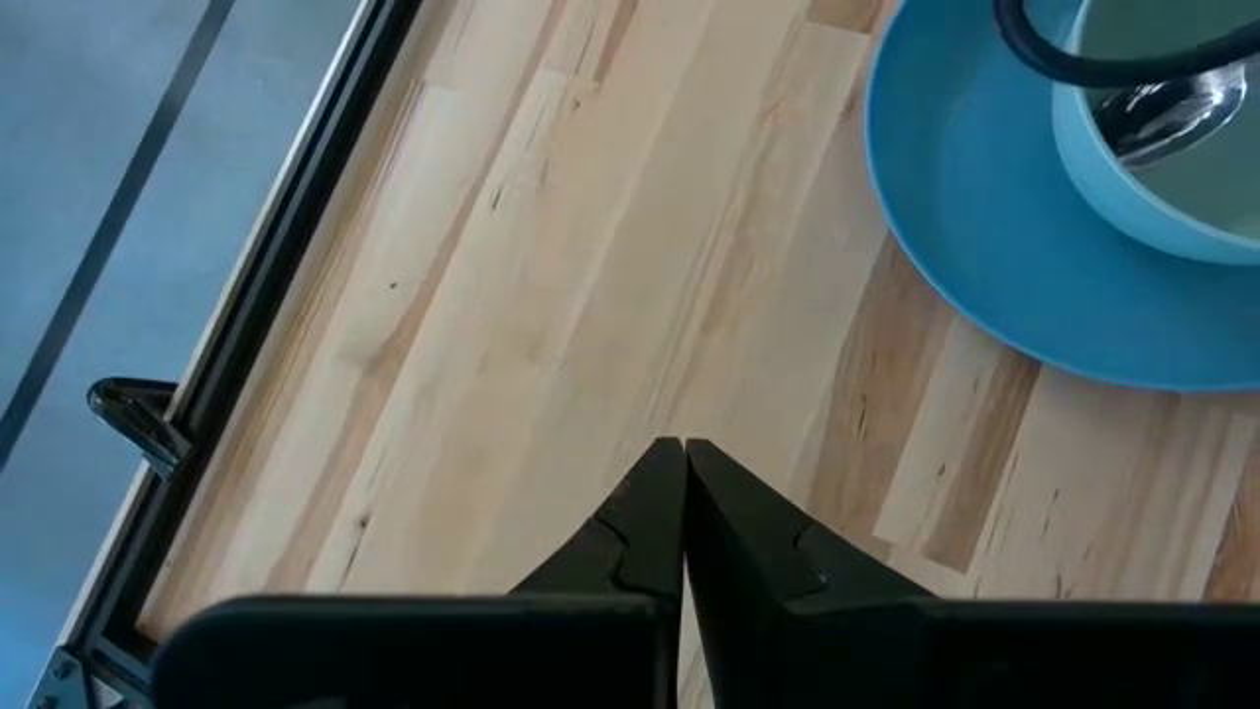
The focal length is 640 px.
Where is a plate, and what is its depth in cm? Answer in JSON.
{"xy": [1131, 316], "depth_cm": 28.5}
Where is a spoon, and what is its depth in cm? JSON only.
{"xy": [1162, 117], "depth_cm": 29.2}
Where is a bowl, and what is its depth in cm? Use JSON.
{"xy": [1205, 195], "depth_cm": 28.8}
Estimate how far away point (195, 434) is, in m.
0.376
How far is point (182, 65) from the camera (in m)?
1.634
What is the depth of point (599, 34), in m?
0.376
